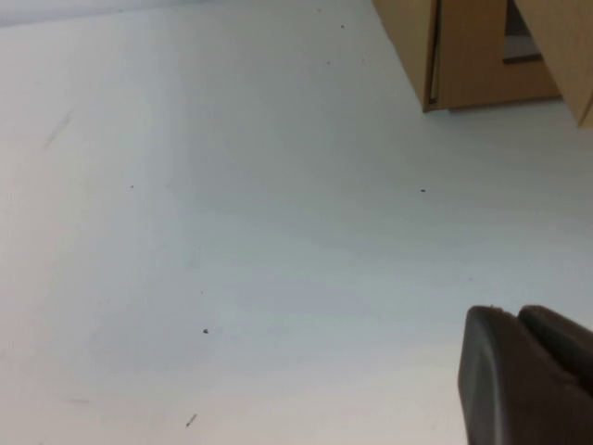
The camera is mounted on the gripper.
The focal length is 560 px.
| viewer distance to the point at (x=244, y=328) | 30.0 cm |
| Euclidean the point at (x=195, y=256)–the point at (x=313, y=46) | 32.1 cm |
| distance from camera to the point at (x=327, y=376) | 27.2 cm |
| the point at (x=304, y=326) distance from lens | 29.7 cm |
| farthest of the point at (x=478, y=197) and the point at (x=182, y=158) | the point at (x=182, y=158) |
